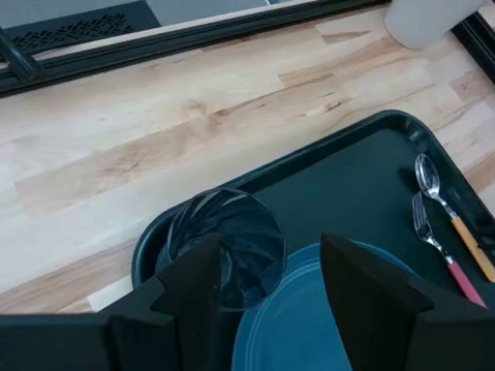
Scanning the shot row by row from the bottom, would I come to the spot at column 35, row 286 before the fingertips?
yes
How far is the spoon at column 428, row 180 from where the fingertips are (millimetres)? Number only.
448
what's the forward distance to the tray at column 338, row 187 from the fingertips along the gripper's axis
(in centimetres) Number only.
31.0
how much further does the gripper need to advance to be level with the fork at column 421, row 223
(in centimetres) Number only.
30.5
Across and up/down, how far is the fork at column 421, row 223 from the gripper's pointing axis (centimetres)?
right by 23.0 / down by 13.8
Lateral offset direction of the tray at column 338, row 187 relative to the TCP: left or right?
right
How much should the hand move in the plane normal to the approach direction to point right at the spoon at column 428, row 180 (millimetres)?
right by 257 / down by 94
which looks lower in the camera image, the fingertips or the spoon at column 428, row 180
the fingertips
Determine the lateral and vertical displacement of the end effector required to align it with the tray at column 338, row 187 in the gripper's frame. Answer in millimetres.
right by 116 / down by 89
